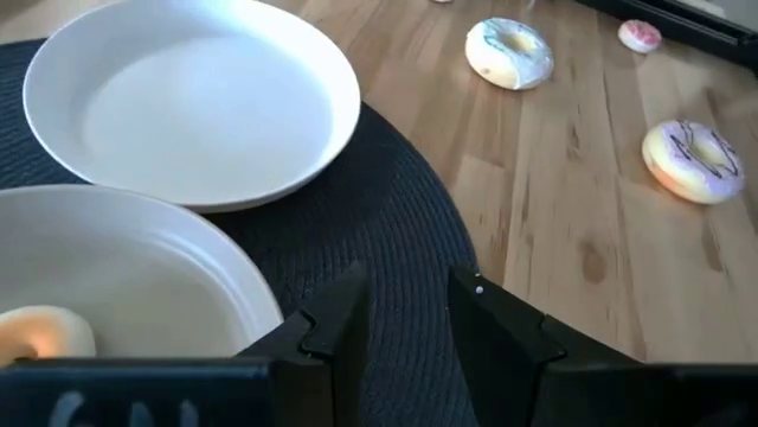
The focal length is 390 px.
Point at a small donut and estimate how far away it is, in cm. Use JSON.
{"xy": [509, 53], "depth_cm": 33.7}
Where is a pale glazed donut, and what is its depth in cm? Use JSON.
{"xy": [693, 161], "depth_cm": 31.4}
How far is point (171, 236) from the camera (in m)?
0.191
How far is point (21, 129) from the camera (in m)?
0.223
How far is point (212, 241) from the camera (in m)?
0.189
